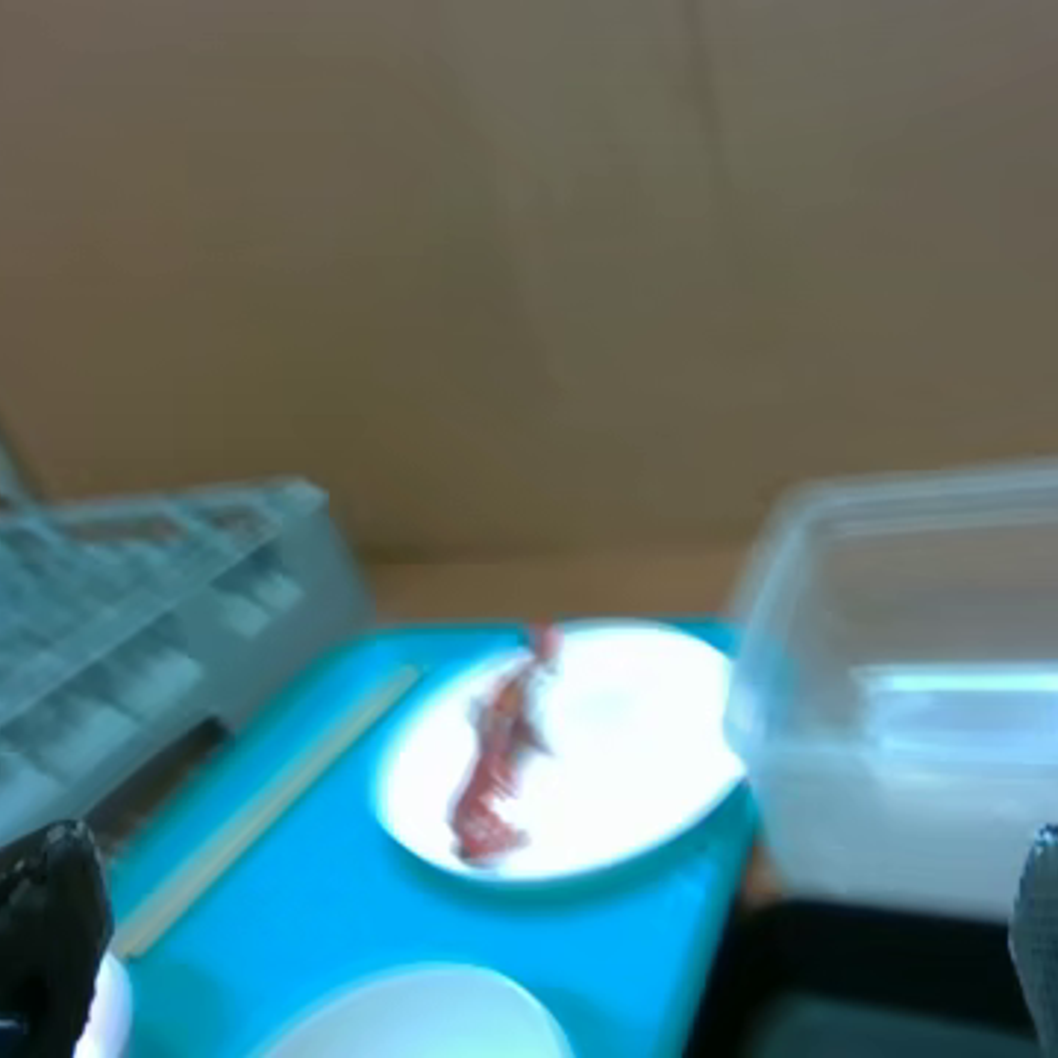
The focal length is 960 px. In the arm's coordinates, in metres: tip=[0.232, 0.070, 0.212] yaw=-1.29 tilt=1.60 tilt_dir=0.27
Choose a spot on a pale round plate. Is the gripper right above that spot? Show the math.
Pale round plate: at (639, 768)
Spot straight below the gripper: below the picture
Offset right in the picture ≈ -0.018 m
Offset up in the picture ≈ 0.296 m
Picture right, in the arm's axes = (cos(yaw), sin(yaw)) = (cos(-1.29), sin(-1.29)) = (0.277, -0.961)
Picture up, in the arm's axes = (-sin(yaw), cos(yaw)) = (0.961, 0.277)
Move = offset right × picture right + offset up × picture up = -0.018 × (0.277, -0.961) + 0.296 × (0.961, 0.277) = (0.279, 0.099) m
Target = tip + move = (0.232, 0.070) + (0.279, 0.099) = (0.511, 0.169) m
Distance to move = √(0.279² + 0.099²) = 0.296 m
Lined up (within 0.02 m)? 0.296 ≥ 0.02, so no
